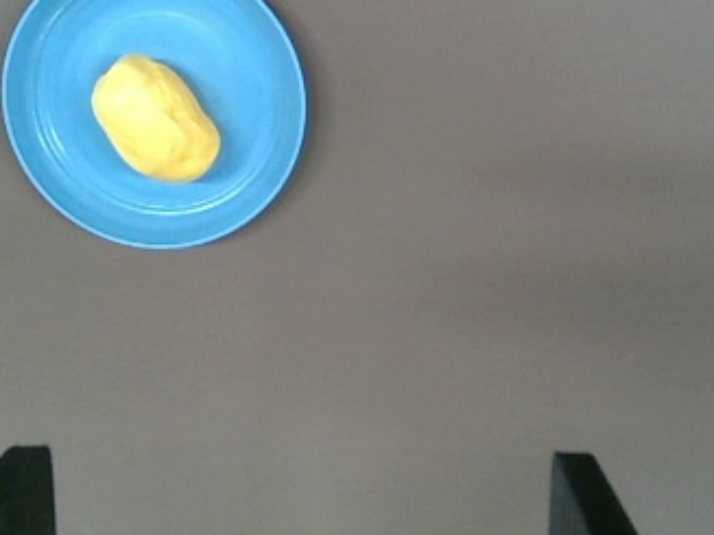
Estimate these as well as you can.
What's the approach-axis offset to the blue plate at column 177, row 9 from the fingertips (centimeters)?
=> 40.5
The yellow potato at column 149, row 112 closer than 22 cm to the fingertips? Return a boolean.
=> False
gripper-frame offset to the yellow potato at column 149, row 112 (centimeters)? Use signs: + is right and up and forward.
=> -11.9, 4.7, 36.8
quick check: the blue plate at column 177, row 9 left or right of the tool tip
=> left
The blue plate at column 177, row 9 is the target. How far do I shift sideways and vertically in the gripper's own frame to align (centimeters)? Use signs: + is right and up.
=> -10.8, 11.2
